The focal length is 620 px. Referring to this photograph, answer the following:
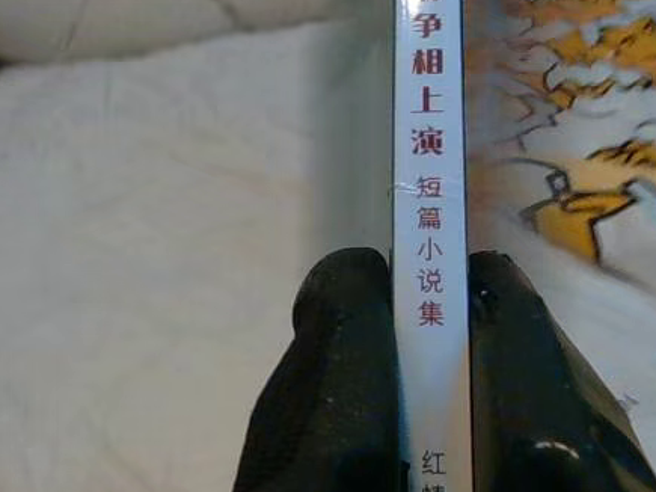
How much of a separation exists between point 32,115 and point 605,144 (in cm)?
73.6

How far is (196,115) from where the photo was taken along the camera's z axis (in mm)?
801

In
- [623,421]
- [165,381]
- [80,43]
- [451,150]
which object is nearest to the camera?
[623,421]

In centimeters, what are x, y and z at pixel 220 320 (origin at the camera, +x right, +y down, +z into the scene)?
(-7.9, 5.6, 46.6)

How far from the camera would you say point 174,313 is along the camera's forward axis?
479 millimetres

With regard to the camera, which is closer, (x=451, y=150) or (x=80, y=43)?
(x=451, y=150)

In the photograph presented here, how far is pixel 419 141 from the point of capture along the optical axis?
0.087 metres

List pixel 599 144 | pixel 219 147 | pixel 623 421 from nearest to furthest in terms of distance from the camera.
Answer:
pixel 623 421 → pixel 599 144 → pixel 219 147

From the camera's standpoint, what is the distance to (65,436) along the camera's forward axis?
0.392 meters

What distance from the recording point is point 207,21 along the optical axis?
106.7cm

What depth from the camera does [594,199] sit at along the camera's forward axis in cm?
46.4

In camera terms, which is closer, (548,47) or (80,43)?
(548,47)

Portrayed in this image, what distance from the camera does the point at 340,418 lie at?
6.4 centimetres

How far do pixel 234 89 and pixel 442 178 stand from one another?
2.661 ft

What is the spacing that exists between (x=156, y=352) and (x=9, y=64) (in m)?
0.831

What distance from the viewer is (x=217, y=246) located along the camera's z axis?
54.9 cm

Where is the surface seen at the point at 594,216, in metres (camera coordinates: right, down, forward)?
(0.203, -0.022, 0.455)

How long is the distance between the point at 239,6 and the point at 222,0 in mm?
31

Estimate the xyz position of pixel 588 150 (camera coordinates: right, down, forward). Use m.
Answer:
(0.252, -0.092, 0.577)

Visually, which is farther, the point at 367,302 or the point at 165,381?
the point at 165,381

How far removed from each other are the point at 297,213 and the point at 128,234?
0.517 feet

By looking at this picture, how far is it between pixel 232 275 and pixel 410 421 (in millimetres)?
444

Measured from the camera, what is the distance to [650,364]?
37.0 cm
